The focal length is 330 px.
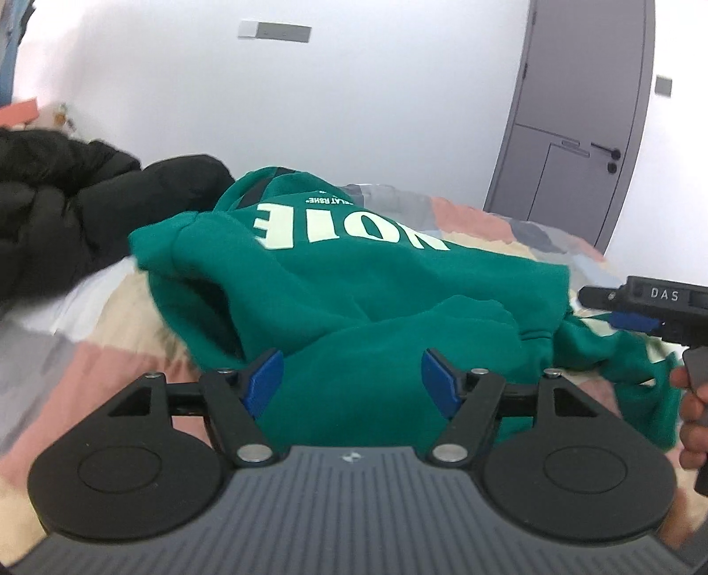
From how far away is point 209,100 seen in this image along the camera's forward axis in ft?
4.59

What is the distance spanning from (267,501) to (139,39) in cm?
194.2

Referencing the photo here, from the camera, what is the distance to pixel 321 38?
138.1 centimetres

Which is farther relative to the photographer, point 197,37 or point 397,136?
point 397,136

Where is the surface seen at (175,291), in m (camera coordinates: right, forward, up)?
(-0.146, 0.246, -0.007)

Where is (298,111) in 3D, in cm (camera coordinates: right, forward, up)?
(-28.9, 157.8, 91.1)

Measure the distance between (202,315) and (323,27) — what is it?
5.765 ft

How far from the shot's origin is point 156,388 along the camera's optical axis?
82 mm

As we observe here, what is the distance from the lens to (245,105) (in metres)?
1.47

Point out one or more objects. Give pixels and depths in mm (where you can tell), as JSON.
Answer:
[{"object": "black puffer jacket", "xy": [66, 207]}, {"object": "grey door", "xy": [575, 132], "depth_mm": 1370}, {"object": "patchwork bedspread", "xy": [53, 376]}, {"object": "green sweatshirt", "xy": [354, 301]}]

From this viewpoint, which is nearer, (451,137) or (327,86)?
(327,86)

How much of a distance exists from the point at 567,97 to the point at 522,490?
2.09 meters

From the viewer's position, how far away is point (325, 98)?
1.57 meters

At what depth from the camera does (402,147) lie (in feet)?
6.02

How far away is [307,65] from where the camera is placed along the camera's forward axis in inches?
57.08

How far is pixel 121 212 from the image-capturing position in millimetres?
431

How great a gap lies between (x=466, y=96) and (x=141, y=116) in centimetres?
188.0

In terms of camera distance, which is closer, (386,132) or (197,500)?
(197,500)
